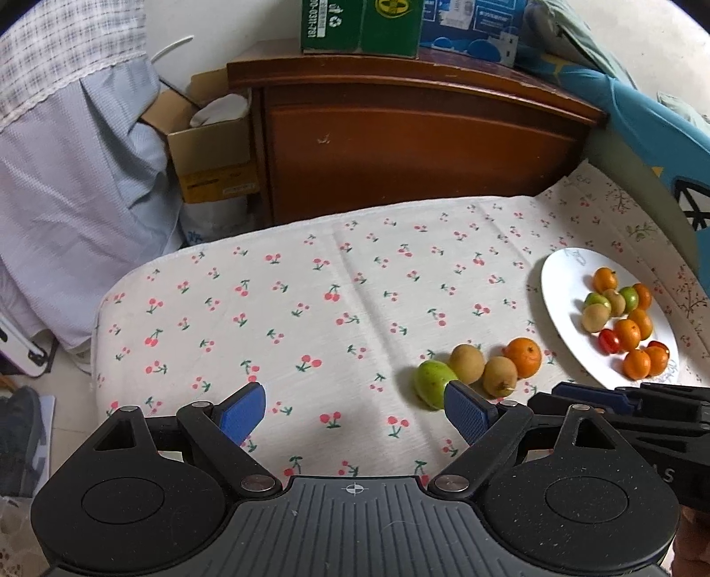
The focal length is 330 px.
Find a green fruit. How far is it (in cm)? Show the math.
Location: (432, 382)
Endpoints: (423, 402), (441, 362)
Span in the image = sqrt((441 - 423)^2 + (402 - 362)^2) = 44 px
Actual span ≈ 2.9 cm
Depth = focal length * actual span / span in the image = 330 * 2.9 / 44 = 21.8 cm
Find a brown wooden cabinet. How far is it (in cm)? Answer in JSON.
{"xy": [422, 147], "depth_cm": 35.4}
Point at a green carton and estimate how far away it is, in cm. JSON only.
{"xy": [359, 24], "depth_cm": 22.7}
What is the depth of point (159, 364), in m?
0.218
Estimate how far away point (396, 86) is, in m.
0.289
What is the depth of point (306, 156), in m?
0.340
